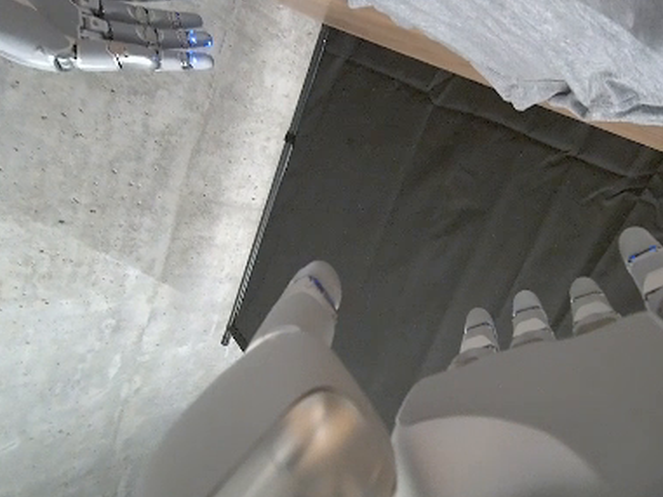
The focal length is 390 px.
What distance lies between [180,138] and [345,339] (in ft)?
1.928

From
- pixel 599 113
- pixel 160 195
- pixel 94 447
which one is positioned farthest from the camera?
pixel 94 447

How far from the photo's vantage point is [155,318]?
1.249m

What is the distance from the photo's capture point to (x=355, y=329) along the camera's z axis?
84.6cm

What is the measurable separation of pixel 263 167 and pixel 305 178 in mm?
222

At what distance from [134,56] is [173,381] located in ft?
3.962

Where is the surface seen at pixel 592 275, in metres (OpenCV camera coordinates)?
(0.380, 0.037, 0.498)

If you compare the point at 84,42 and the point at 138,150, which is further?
the point at 138,150

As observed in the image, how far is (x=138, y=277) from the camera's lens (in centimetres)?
114.5

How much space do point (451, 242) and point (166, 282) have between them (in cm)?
85.3

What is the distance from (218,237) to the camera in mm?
1221

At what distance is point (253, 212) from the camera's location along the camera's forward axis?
4.063ft

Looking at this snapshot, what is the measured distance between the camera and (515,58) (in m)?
0.360

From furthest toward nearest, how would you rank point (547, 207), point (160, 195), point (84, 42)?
point (160, 195) > point (547, 207) > point (84, 42)

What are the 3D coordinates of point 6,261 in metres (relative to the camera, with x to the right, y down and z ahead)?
(-0.650, 0.026, 0.961)

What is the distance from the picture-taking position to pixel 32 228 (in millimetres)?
954

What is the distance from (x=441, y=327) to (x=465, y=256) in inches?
5.12

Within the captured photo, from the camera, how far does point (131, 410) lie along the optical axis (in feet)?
4.500

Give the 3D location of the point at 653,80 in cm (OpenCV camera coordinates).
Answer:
(21.3, -10.3, 21.9)

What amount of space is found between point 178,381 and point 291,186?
0.791 meters

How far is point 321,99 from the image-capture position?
961 millimetres

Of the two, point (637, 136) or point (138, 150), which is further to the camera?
point (138, 150)
